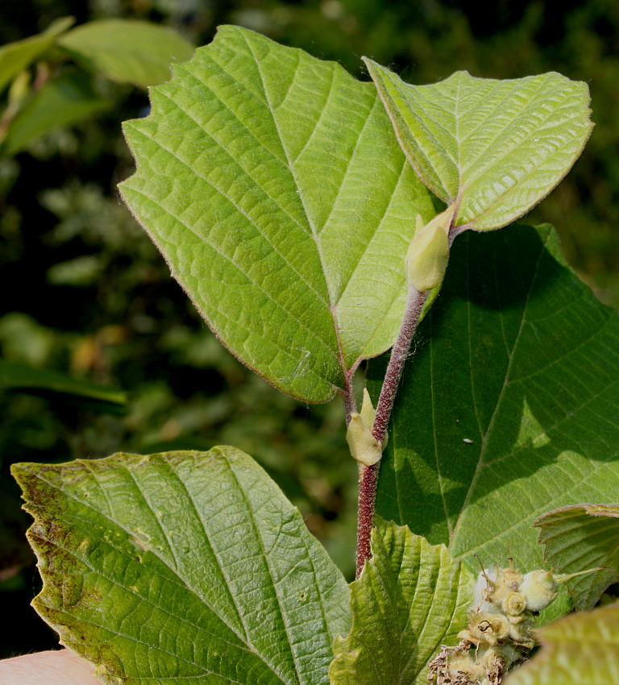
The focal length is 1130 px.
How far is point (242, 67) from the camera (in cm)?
23.2
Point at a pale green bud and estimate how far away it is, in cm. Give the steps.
Pixel: (429, 251)
Edges: (419, 292), (452, 205)
Size in the image = sqrt((452 - 419)**2 + (292 - 205)**2) = 93 px
Real size ~ 1.6 cm
Distance = focal length * real size / size in the image = 1130 * 1.6 / 93 = 19.4 cm
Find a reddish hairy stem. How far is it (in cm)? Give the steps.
Pixel: (383, 421)
Edges: (356, 576), (412, 286)
Size in the image = sqrt((412 - 356)**2 + (576 - 286)**2) = 295 px
Real size ~ 5.3 cm
Distance = focal length * real size / size in the image = 1130 * 5.3 / 295 = 20.3 cm
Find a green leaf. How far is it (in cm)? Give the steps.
Pixel: (279, 207)
Edges: (218, 33), (343, 384)
Size in the image = sqrt((343 - 218)**2 + (384 - 33)**2) = 373 px
Real size ~ 7.3 cm
Distance = focal length * real size / size in the image = 1130 * 7.3 / 373 = 22.1 cm
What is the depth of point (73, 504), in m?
0.20
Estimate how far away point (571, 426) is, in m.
0.23
